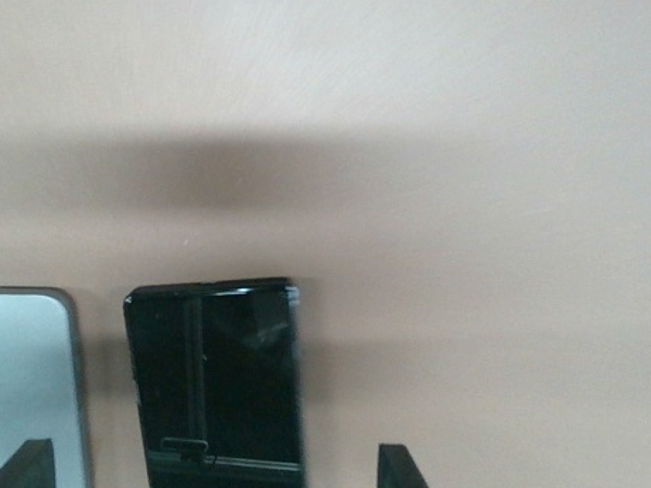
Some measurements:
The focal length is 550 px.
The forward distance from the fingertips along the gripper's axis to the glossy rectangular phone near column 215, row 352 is 5.7 cm.
